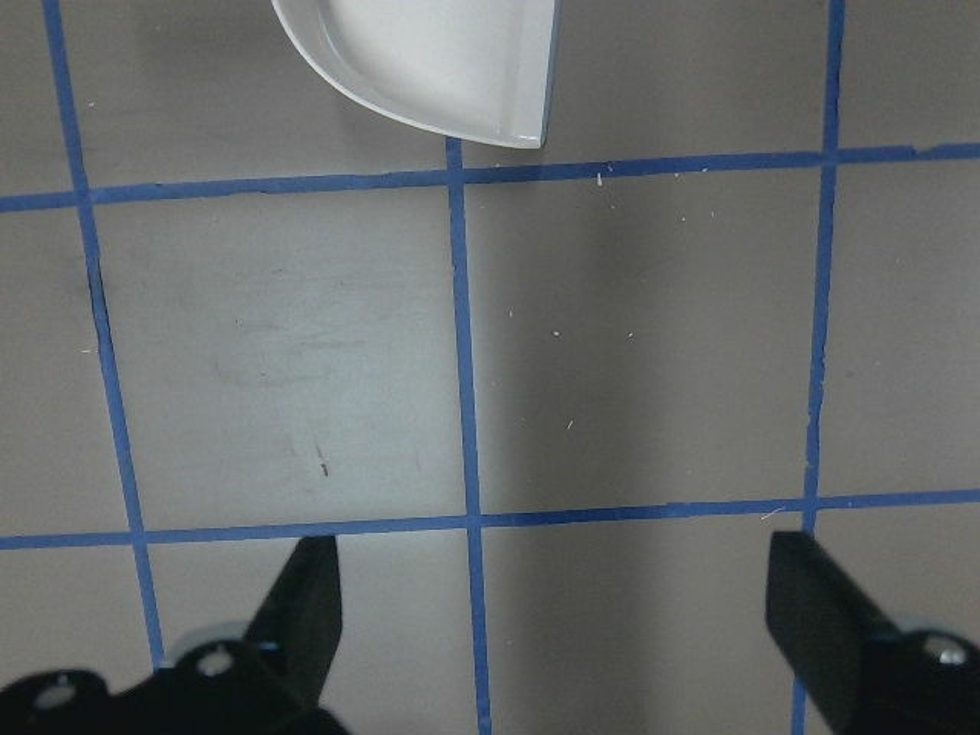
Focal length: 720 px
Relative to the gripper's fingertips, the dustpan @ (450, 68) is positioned 5.0 centimeters to the left, 15.9 centimeters up and 31.7 centimeters forward.
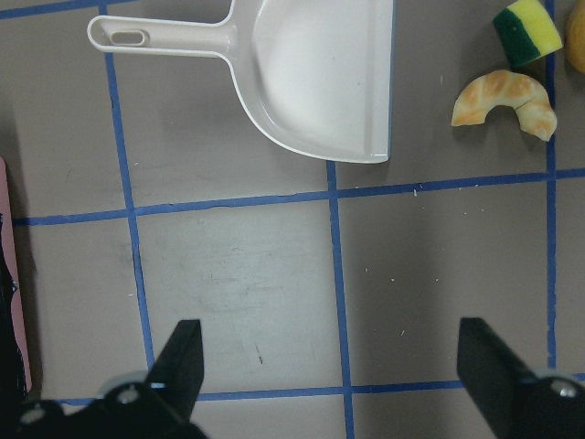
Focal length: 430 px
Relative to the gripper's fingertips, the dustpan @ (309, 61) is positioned 0.9 centimeters to the left, 14.2 centimeters up and 34.1 centimeters forward.
